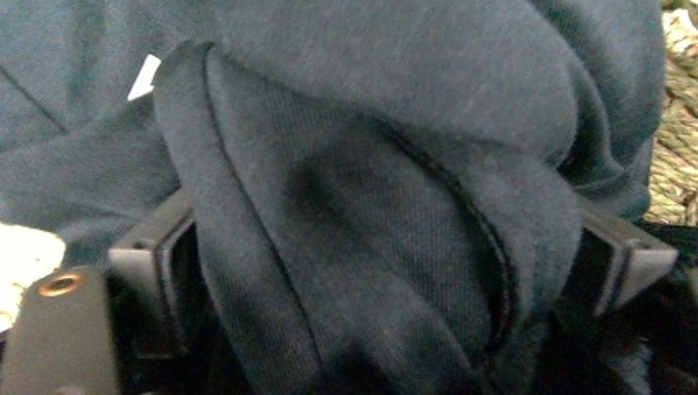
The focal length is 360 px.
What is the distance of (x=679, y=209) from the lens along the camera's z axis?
120 mm

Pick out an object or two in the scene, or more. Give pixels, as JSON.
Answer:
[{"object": "dark garment", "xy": [371, 204]}]

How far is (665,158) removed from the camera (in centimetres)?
11.6

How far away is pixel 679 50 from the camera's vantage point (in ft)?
0.345

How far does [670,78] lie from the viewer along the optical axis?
108 mm

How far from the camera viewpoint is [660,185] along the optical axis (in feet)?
0.387

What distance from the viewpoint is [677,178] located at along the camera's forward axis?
11.7 centimetres
